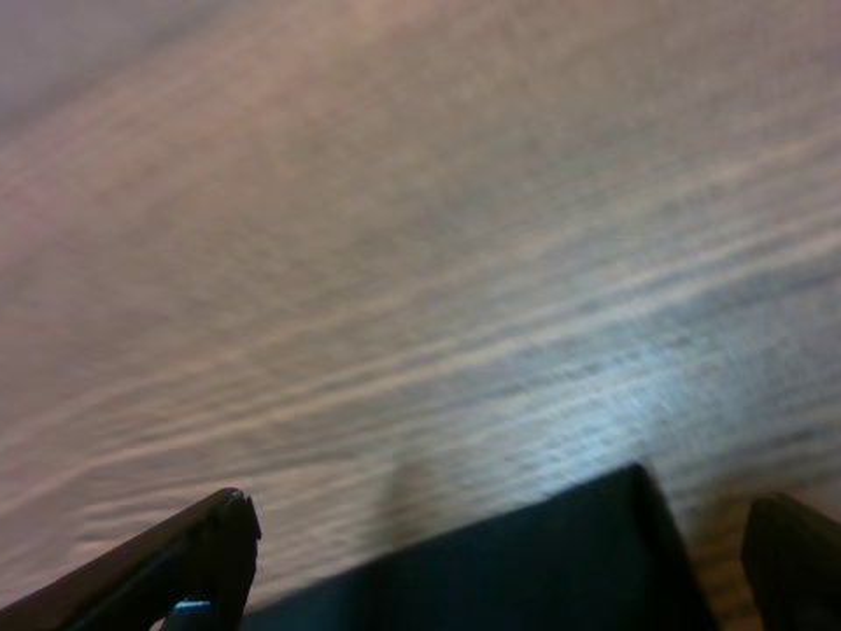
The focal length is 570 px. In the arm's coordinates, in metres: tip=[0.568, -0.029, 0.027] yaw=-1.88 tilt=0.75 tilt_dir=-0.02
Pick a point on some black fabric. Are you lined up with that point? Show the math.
Black fabric: pixel (572, 563)
Going straight down, the gripper lands at: (539, 511)
Gap right in the image ≈ 0.007 m
Gap up in the image ≈ -0.010 m
Image right, in the arm's axes = (cos(yaw), sin(yaw)) = (cos(-1.88), sin(-1.88)) = (-0.304, -0.953)
Image up, in the arm's axes = (-sin(yaw), cos(yaw)) = (0.953, -0.304)
Move = gap right × image right + gap up × image up = 0.007 × (-0.304, -0.953) + (-0.010) × (0.953, -0.304) = (-0.012, -0.004) m
New position = tip + move = (0.568, -0.029) + (-0.012, -0.004) = (0.556, -0.033) m
Distance to move = √((-0.012)² + (-0.004)²) = 0.013 m
Lined up (within 0.02 m)? 0.013 < 0.02, so yes
